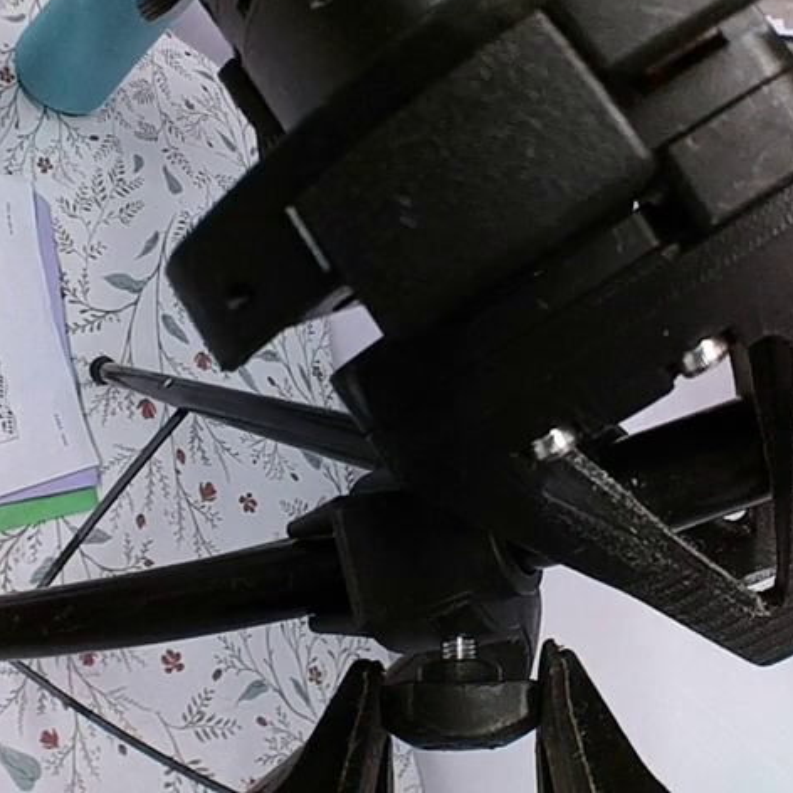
The lateral shift required before the jaws line up with the page at (0,419) is 259 millimetres to the left.
The forward offset of the page at (0,419) from the gripper's fingertips along the approach axis is 161 millimetres.
